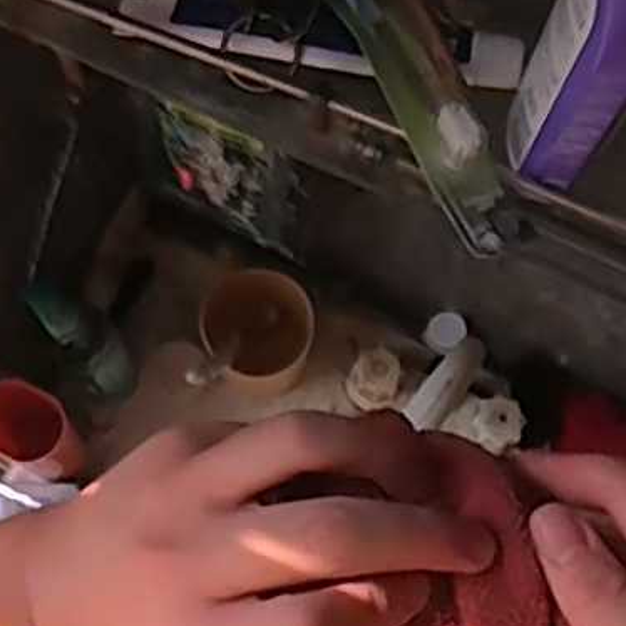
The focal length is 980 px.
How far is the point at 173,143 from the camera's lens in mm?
528

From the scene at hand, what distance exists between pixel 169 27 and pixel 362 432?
18.7 cm

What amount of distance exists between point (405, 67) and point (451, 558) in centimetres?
18.1

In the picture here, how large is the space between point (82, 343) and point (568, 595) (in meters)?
0.436

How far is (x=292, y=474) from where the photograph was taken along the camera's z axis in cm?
30.9

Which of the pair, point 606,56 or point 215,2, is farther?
point 215,2

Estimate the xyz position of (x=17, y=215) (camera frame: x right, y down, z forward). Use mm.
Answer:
(-198, -66, 647)

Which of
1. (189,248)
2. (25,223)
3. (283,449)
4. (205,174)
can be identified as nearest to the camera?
(283,449)

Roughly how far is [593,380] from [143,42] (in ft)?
1.727

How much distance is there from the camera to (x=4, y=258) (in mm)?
662

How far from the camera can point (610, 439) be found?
2.583 feet

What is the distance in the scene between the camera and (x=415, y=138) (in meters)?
0.356

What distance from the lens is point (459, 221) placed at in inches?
13.54

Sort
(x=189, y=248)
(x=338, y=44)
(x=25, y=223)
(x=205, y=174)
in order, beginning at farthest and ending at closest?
(x=189, y=248) > (x=25, y=223) > (x=205, y=174) > (x=338, y=44)

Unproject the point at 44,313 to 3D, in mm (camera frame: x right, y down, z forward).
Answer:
(-169, 0, 610)

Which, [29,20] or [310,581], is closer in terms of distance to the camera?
[310,581]

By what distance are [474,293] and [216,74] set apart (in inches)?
15.99

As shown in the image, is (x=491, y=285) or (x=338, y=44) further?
(x=491, y=285)

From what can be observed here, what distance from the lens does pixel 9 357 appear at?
0.739 meters

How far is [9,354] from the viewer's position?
73.6 cm

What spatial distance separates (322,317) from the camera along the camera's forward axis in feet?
2.922

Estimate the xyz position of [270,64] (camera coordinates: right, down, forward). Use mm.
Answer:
(-17, -100, 385)

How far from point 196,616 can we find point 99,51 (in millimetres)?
228
